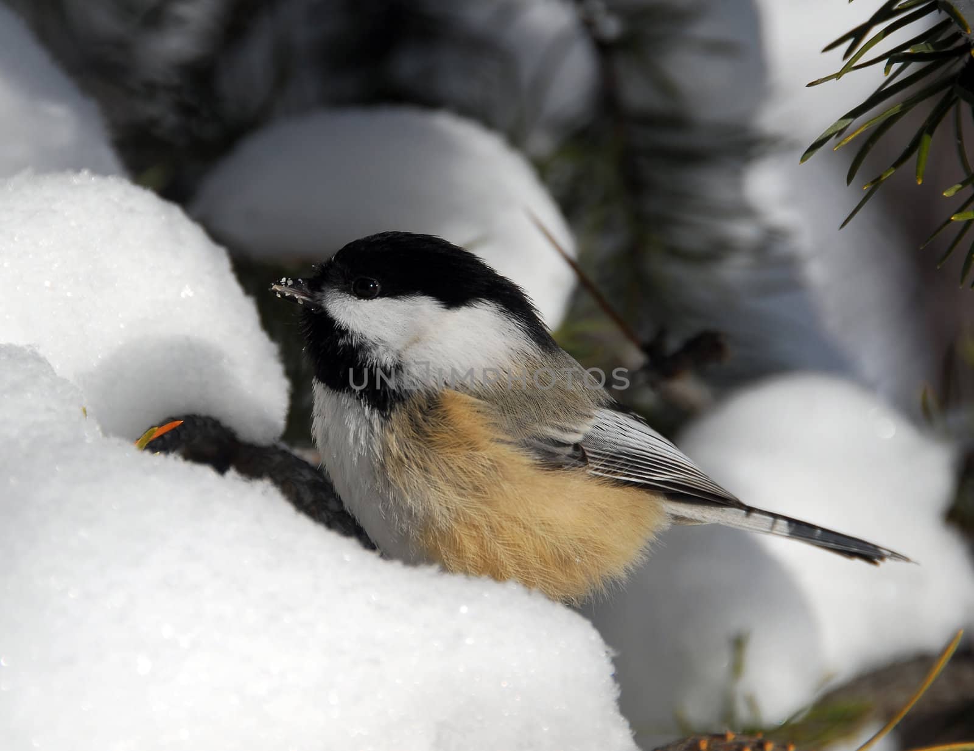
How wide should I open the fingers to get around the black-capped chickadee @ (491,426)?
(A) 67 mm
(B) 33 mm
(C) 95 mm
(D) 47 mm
D
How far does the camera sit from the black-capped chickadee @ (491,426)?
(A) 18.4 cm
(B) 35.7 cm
A
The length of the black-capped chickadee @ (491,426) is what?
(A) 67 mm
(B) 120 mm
B
